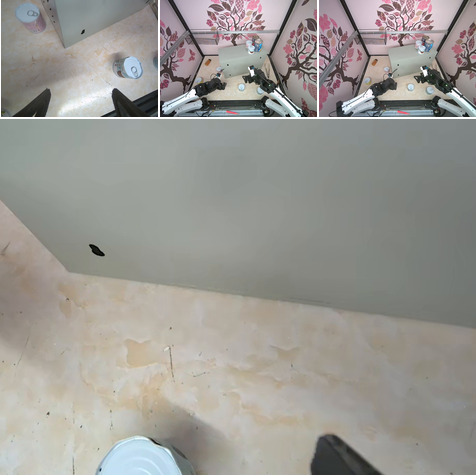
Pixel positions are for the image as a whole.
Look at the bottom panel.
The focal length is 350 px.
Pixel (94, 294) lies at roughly 39.8 centimeters from the camera.
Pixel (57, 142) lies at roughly 20.4 centimeters from the camera.
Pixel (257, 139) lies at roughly 19.3 centimeters from the camera.
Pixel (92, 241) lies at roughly 32.5 centimeters from the camera.
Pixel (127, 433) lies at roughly 34.0 centimeters from the camera.
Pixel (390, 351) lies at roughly 36.2 centimeters from the camera.
